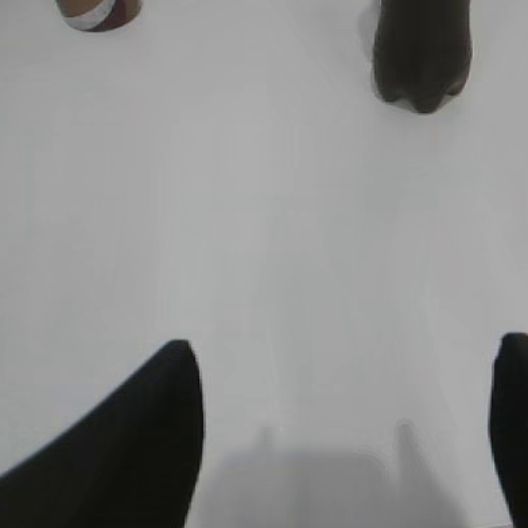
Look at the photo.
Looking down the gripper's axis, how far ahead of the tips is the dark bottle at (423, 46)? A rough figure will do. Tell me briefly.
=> Estimated 28 centimeters.
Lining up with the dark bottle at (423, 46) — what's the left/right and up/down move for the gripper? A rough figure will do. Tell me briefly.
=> Roughly 5 centimeters right and 3 centimeters up.
